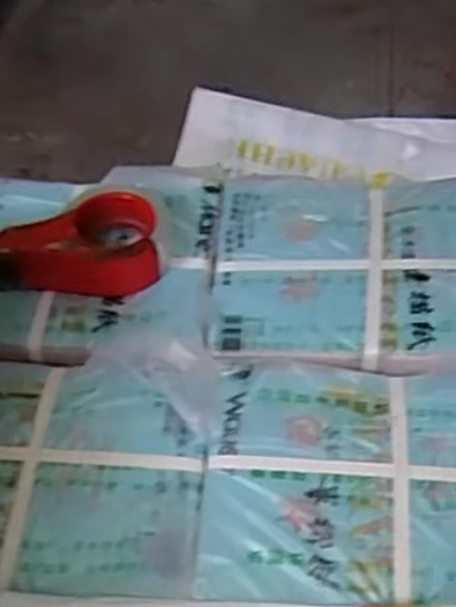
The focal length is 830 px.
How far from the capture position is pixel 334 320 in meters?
0.75

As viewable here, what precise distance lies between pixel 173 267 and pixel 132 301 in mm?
52

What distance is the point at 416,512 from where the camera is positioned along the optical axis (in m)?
0.62

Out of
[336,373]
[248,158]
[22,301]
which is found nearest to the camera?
[336,373]

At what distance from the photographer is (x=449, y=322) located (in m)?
0.73

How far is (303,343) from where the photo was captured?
2.412ft

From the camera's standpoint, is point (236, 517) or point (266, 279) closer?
point (236, 517)

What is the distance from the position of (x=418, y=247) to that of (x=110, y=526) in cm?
38.6

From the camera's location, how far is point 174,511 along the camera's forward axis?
2.110 ft

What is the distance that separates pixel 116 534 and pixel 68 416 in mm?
120

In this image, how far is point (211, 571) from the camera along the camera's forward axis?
1.986ft

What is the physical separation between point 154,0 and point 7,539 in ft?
6.61

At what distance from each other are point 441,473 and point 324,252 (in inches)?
9.83

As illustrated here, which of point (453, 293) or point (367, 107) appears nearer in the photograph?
point (453, 293)

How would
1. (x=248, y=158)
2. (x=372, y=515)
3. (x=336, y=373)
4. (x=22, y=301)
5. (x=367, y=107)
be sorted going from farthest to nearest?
(x=367, y=107)
(x=248, y=158)
(x=22, y=301)
(x=336, y=373)
(x=372, y=515)

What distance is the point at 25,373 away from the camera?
73.6cm

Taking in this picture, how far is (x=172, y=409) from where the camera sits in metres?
0.70

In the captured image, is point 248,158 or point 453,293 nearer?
point 453,293

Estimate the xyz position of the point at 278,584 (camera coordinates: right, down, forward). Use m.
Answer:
(0.038, 0.208, 0.594)

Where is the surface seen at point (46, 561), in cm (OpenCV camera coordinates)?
(-14.0, 19.9, 62.2)

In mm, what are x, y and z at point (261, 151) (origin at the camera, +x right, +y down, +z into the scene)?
(47, -211, 1187)

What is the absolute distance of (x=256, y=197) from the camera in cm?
84.6

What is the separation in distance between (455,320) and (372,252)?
0.360 feet
